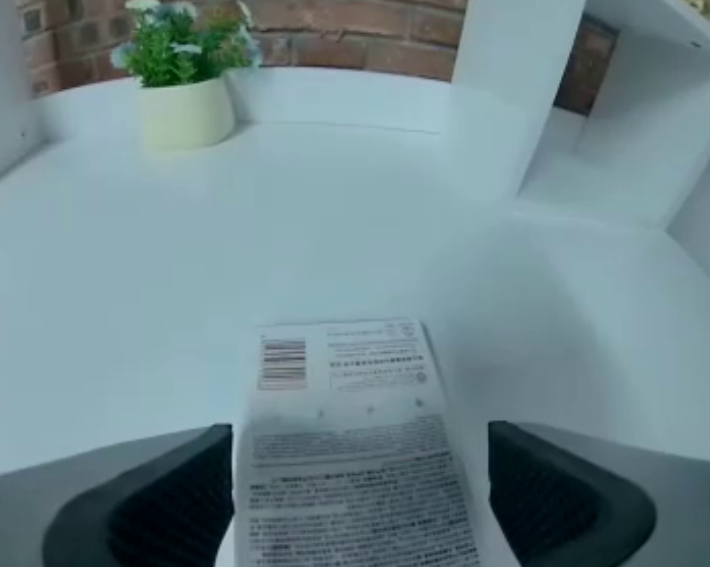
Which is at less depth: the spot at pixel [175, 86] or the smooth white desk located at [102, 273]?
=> Between the spot at pixel [175, 86] and the smooth white desk located at [102, 273], the one closer to the camera is the smooth white desk located at [102, 273].
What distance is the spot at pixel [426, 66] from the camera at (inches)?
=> The camera sees the spot at pixel [426, 66] at a depth of 17.4in.
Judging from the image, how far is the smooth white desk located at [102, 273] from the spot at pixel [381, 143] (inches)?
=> The smooth white desk located at [102, 273] and the spot at pixel [381, 143] sit about 13.5in from each other.
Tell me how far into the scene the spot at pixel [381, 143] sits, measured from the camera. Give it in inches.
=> The spot at pixel [381, 143] lies at roughly 15.2in from the camera.
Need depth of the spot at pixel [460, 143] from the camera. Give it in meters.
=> From where the picture was taken, the spot at pixel [460, 143] is about 0.373m away.
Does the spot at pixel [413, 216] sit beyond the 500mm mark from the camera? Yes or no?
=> no
